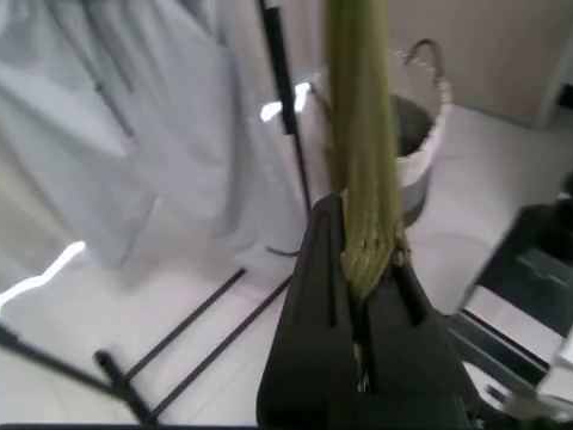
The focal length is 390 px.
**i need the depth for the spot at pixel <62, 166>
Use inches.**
26.2 in, roughly.

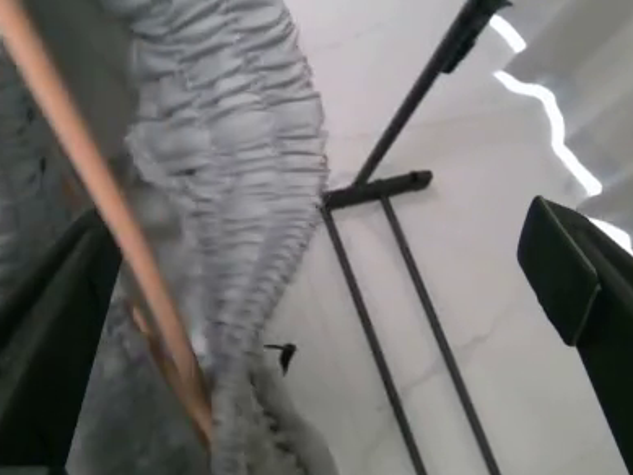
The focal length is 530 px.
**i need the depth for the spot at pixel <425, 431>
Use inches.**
40.9 in, roughly.

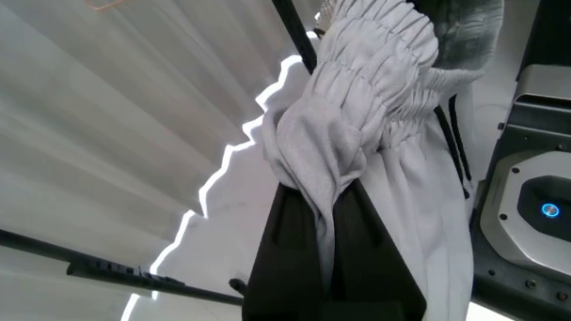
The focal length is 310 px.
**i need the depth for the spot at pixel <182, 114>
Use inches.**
51.3 in, roughly.

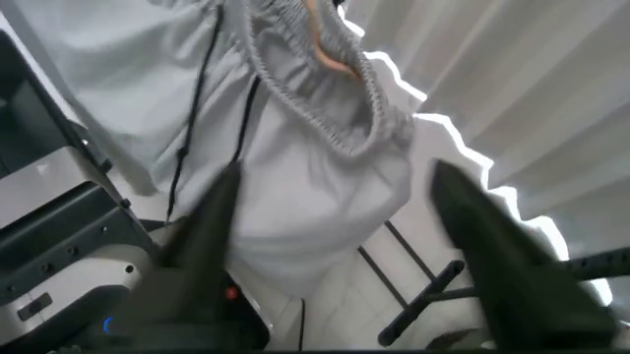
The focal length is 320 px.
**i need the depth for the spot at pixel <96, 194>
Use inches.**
12.9 in, roughly.

